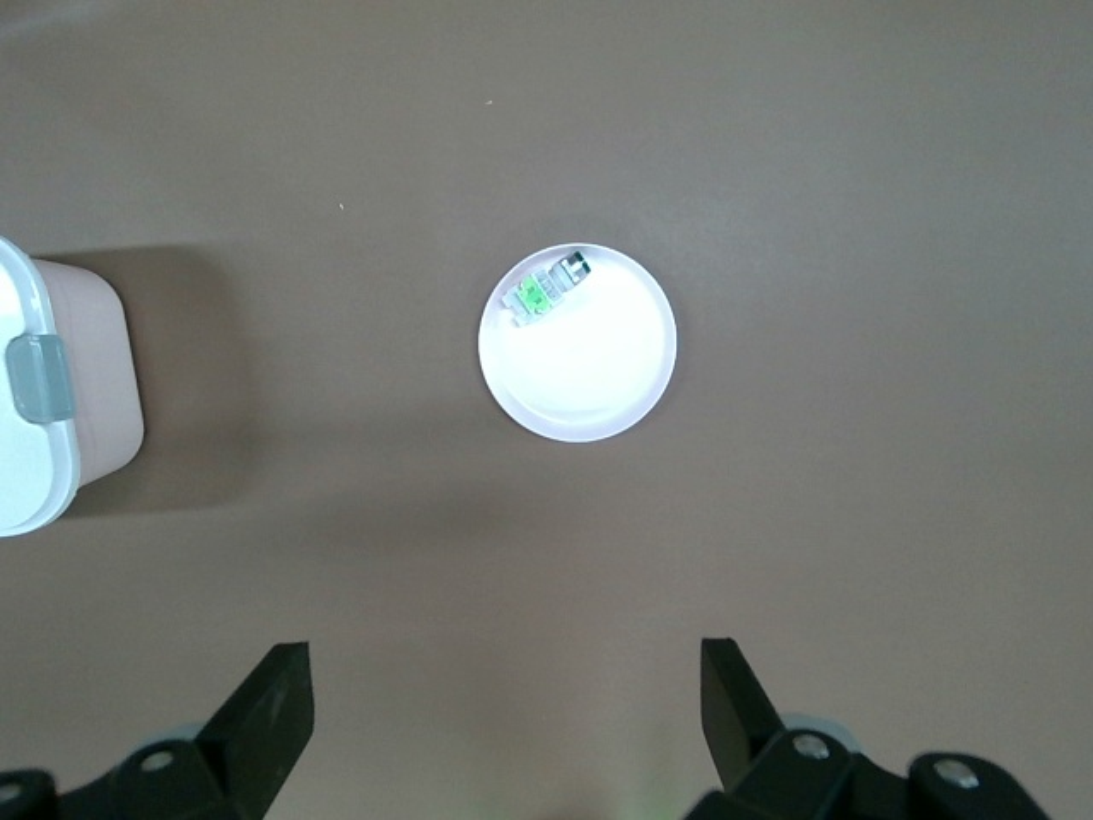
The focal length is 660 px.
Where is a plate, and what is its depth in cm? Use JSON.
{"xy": [578, 374], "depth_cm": 63.7}
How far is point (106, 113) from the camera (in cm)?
60.9
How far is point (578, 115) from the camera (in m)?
0.605
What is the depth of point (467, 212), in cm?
61.9
